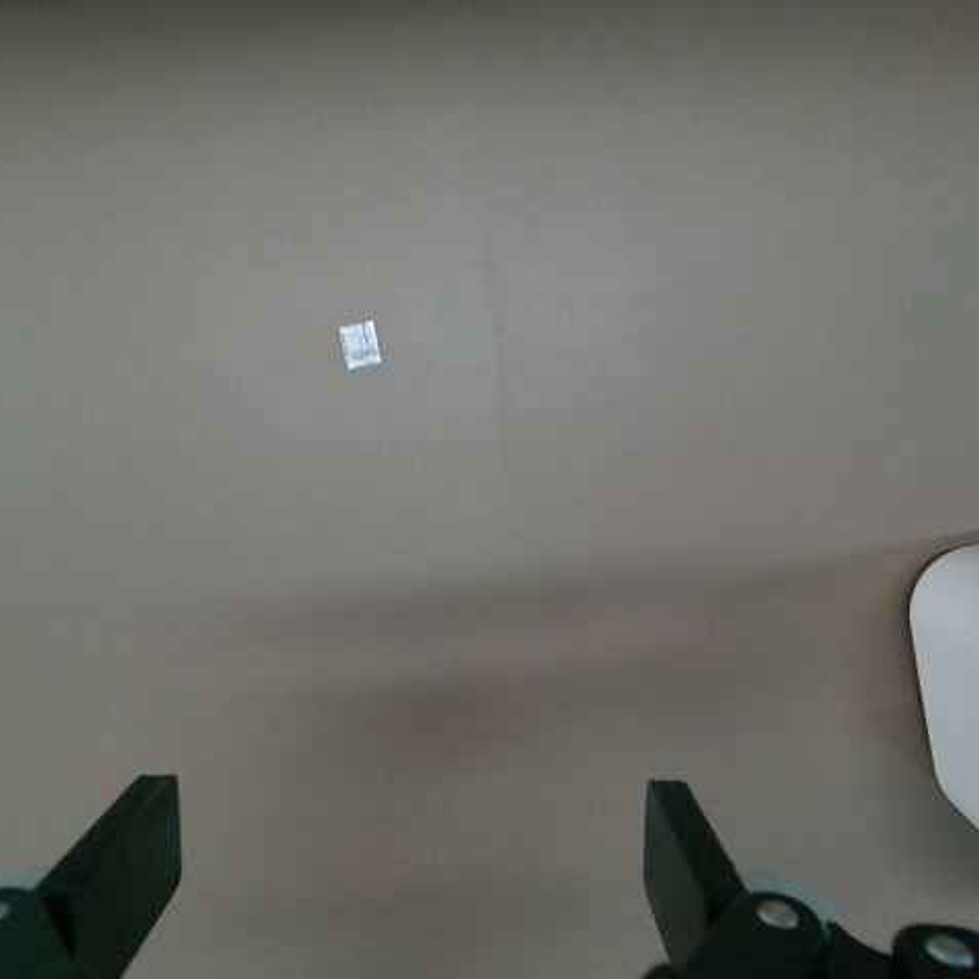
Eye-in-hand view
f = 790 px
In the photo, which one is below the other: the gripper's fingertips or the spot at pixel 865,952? The spot at pixel 865,952.
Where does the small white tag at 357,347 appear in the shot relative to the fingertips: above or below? Above.
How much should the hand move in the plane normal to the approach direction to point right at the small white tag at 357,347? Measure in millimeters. 62 millimeters left / 130 millimeters up.
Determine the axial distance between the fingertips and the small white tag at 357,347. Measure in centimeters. 37.4 centimeters.
